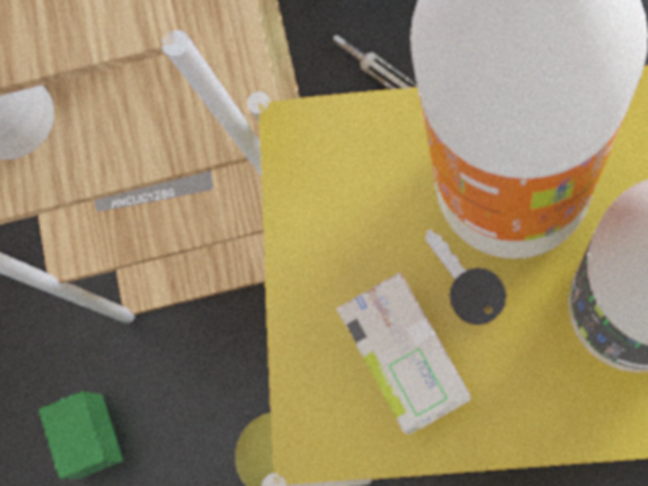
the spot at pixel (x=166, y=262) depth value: 94.4 centimeters
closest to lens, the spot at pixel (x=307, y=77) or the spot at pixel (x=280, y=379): The spot at pixel (x=280, y=379)
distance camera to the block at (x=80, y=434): 88.5 centimeters
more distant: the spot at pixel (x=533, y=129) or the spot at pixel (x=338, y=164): The spot at pixel (x=338, y=164)
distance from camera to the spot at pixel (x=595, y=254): 39.5 centimeters
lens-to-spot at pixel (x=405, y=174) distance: 53.3 centimeters
